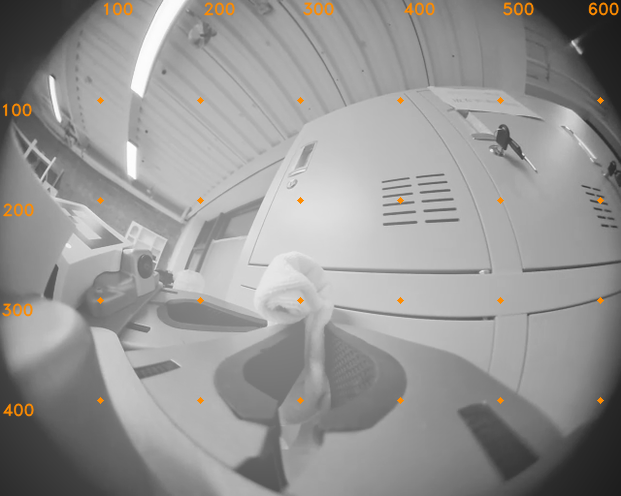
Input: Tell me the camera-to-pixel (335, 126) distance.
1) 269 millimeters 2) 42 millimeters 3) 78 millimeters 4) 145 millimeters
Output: 1) 269 millimeters
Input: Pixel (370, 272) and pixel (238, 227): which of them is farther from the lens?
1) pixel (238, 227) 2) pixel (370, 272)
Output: 1) pixel (238, 227)
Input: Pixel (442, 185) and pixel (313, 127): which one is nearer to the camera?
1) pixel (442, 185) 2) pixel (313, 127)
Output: 1) pixel (442, 185)
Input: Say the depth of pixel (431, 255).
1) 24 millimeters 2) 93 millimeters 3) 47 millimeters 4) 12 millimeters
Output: 2) 93 millimeters
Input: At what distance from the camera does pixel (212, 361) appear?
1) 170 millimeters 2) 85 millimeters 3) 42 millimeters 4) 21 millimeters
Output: 3) 42 millimeters
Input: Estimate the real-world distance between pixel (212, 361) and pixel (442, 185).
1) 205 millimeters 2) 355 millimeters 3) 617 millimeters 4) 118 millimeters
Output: 1) 205 millimeters
